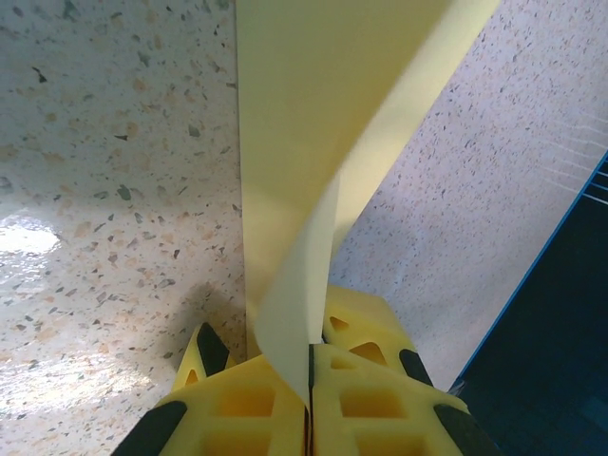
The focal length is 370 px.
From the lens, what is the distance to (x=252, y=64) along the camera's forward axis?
4.10 inches

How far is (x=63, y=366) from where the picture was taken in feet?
0.388

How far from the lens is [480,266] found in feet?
1.204

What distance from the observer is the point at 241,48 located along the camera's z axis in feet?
0.341

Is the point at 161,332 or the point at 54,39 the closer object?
the point at 54,39

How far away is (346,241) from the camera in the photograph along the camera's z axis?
190 mm

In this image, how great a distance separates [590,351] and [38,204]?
677 mm

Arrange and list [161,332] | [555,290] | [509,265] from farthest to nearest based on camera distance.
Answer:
[555,290]
[509,265]
[161,332]

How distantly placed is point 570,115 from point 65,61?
379 mm

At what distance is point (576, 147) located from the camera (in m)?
0.385

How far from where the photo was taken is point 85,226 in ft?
0.334

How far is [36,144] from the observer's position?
8.6 cm

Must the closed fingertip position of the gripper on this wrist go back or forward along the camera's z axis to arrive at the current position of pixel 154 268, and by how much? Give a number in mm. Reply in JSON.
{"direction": "forward", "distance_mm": 30}

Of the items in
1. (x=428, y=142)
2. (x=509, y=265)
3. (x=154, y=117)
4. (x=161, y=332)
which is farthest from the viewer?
(x=509, y=265)

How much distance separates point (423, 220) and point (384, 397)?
0.588 ft

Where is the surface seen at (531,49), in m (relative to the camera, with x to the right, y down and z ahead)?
(0.135, -0.106, 0.217)

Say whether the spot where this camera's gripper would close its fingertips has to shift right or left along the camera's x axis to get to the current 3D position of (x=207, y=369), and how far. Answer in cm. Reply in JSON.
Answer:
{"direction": "left", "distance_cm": 3.4}

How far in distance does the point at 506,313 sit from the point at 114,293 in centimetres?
62.6

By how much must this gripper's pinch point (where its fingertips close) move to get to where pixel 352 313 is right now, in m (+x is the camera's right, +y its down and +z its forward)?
(0.015, -0.005, 0.032)

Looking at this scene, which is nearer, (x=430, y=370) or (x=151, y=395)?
(x=151, y=395)

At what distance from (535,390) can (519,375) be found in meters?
0.029

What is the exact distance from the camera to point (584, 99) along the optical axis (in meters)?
0.324

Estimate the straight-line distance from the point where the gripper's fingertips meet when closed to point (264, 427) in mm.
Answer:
37

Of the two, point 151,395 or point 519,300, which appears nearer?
point 151,395

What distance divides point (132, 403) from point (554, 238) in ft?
2.039

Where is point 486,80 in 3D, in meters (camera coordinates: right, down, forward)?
(0.101, -0.081, 0.202)

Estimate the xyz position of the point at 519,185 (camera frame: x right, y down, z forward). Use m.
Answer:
(0.190, -0.037, 0.323)
